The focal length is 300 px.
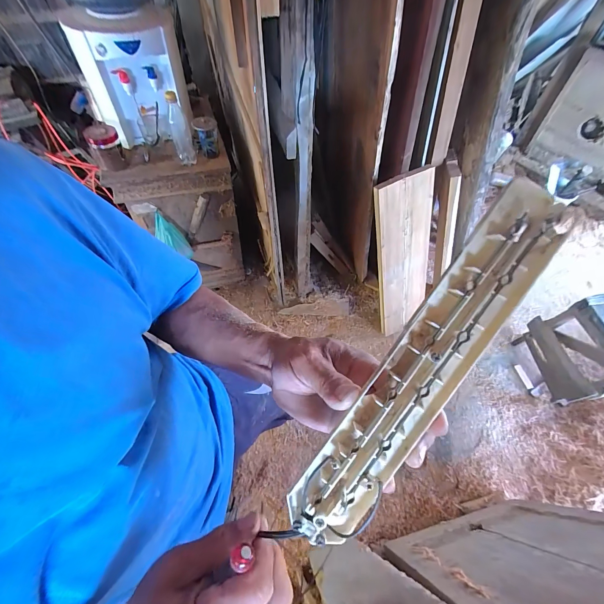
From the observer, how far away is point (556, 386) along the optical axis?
52.27 inches

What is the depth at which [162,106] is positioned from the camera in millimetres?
1120

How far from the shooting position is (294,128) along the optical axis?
0.831 metres

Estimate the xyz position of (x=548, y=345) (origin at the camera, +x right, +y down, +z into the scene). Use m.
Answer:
(1.076, 0.191, 1.317)

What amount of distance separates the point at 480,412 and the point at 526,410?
238 millimetres

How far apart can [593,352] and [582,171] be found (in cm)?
124.4

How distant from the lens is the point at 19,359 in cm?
16.8

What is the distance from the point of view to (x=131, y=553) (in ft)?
0.807

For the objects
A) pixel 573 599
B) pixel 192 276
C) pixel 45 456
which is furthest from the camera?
pixel 573 599

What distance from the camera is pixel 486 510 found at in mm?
946

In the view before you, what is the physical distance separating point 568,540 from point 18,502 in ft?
3.083

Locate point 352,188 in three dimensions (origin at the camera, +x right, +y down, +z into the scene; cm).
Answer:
(21.2, -48.1, 127.4)

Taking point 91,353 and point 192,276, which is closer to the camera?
point 91,353

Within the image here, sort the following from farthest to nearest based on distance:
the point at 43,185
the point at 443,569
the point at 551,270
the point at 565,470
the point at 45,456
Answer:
1. the point at 551,270
2. the point at 565,470
3. the point at 443,569
4. the point at 43,185
5. the point at 45,456

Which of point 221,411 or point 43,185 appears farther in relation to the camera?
point 221,411

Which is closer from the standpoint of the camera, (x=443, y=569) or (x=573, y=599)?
(x=573, y=599)

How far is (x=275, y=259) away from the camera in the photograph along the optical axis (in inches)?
48.03

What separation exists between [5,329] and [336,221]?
1.303 meters

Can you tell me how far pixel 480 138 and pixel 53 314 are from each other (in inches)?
51.59

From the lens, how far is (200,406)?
0.411m

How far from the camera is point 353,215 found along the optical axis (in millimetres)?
1336

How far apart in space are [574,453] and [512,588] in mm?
926

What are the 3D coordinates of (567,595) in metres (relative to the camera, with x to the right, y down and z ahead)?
(0.412, 0.455, 0.468)
